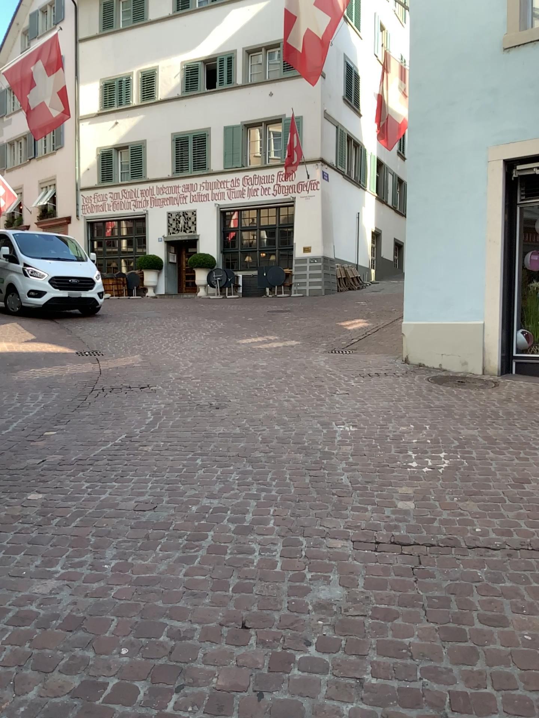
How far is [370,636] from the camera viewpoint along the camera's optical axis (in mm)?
2109

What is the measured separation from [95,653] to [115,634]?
11 cm

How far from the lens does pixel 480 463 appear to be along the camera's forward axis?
3795 millimetres

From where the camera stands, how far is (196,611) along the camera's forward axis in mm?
2283

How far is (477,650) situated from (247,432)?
9.15ft

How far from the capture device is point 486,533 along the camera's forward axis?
283 cm

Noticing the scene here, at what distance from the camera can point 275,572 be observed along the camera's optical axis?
2.55 m

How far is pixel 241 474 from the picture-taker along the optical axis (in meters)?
3.75

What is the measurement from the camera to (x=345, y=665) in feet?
6.47

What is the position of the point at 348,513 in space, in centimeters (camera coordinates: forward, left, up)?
(311, -40, -81)

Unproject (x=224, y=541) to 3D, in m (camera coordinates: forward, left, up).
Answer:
(2.85, 0.22, -0.88)

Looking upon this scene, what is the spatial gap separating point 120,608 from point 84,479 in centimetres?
153

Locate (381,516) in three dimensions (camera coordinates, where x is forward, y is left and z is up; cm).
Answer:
(306, -57, -82)

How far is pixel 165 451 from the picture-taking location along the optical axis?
13.8 ft

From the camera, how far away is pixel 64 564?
268 cm

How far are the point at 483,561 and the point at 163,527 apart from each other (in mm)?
1525
